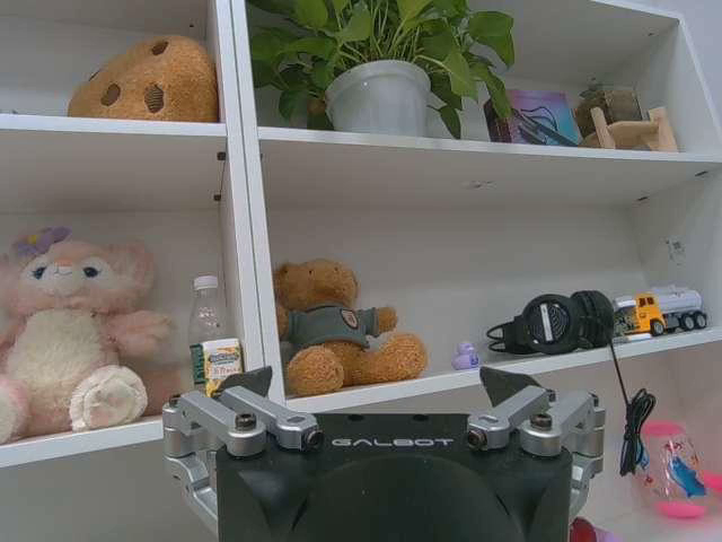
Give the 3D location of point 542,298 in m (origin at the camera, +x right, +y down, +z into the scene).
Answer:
(0.307, 0.041, 0.732)

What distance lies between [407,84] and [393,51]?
0.052m

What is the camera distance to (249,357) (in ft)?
1.644

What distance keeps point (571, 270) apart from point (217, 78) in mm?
834

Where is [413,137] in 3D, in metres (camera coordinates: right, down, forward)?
(0.083, -0.200, 0.649)

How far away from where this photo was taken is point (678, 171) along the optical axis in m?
0.923

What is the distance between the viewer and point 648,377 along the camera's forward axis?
1011mm

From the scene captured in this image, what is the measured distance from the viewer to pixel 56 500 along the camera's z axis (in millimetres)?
599

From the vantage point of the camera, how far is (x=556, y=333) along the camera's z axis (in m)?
0.703

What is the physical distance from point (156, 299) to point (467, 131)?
2.425ft

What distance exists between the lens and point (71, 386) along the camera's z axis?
1.660 feet

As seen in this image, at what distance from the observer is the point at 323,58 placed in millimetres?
660

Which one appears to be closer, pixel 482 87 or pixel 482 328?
pixel 482 328

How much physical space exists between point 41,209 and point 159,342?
29.5cm

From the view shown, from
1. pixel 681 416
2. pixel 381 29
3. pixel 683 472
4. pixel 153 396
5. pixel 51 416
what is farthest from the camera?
pixel 681 416

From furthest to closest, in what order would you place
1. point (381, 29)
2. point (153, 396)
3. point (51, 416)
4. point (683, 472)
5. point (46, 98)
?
point (683, 472) → point (46, 98) → point (381, 29) → point (153, 396) → point (51, 416)

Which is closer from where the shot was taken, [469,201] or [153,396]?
[153,396]

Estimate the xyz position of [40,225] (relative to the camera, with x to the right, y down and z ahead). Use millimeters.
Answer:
(-479, -73, 666)

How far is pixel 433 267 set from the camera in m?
0.888

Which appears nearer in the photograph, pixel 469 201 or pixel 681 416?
pixel 469 201

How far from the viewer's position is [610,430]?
0.930 meters

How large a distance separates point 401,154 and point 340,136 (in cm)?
10.4

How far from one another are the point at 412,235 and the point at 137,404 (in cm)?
58.1
